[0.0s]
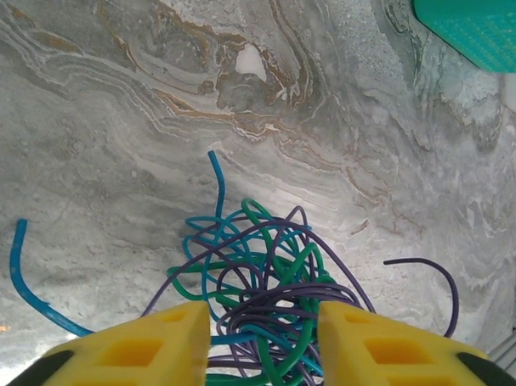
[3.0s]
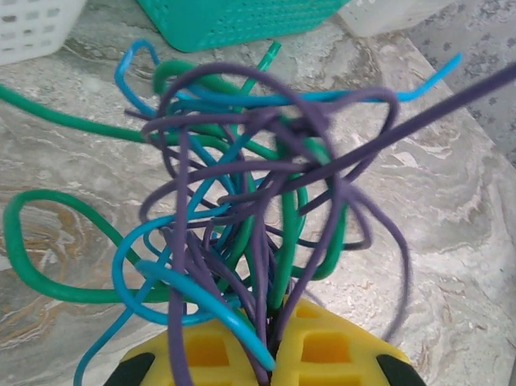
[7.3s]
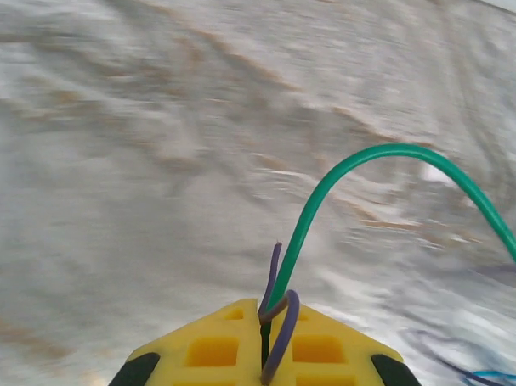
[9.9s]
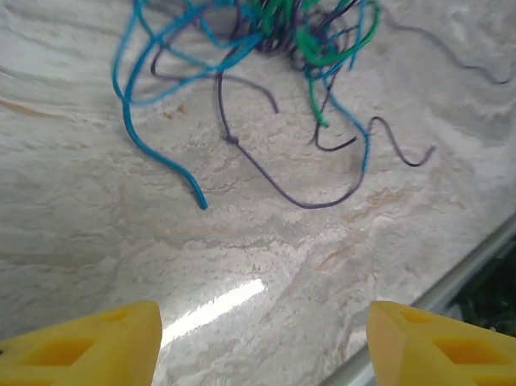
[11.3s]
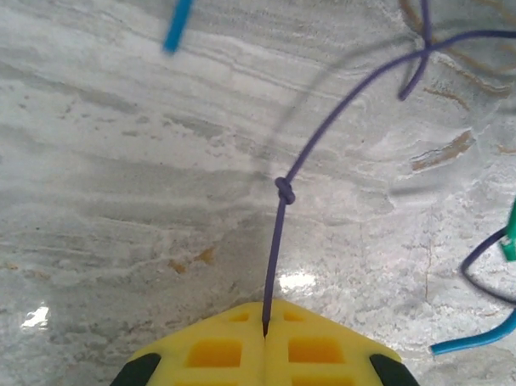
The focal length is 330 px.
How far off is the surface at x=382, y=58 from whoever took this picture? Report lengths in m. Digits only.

0.090

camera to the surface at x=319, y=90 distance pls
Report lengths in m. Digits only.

0.087

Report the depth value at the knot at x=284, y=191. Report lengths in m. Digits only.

0.089

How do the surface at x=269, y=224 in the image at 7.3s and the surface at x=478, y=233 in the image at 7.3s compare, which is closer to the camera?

surface at x=269, y=224 in the image at 7.3s

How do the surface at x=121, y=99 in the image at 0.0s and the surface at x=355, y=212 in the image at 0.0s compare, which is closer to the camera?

surface at x=121, y=99 in the image at 0.0s

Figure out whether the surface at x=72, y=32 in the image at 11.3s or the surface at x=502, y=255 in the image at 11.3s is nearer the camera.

surface at x=72, y=32 in the image at 11.3s

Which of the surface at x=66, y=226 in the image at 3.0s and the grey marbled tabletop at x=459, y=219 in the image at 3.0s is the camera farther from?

grey marbled tabletop at x=459, y=219 in the image at 3.0s

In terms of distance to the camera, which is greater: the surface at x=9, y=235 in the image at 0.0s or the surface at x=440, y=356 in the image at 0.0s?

surface at x=9, y=235 in the image at 0.0s

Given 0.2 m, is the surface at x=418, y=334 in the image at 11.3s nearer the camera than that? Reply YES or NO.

YES

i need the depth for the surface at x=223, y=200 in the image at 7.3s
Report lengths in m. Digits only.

0.137

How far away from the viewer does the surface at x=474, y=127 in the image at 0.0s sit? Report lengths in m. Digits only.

0.402

